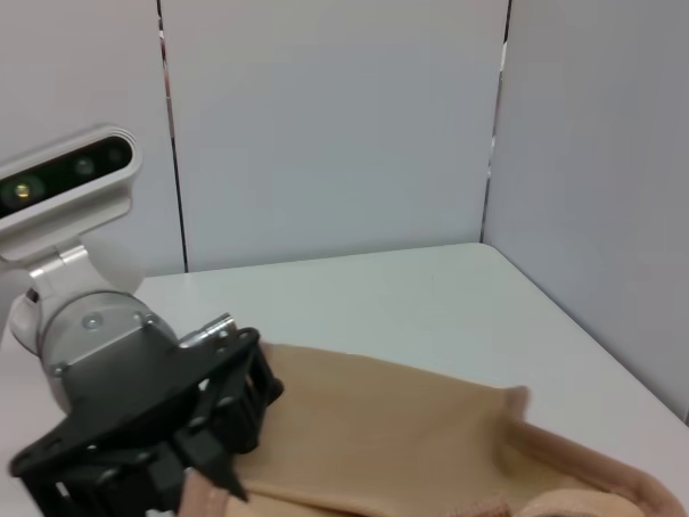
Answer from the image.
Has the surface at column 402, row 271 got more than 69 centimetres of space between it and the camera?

yes

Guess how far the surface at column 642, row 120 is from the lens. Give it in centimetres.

about 64.0 centimetres

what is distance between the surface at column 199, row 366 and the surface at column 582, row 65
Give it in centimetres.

about 57.6 centimetres

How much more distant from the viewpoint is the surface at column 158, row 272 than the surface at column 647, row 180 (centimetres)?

about 22.0 centimetres

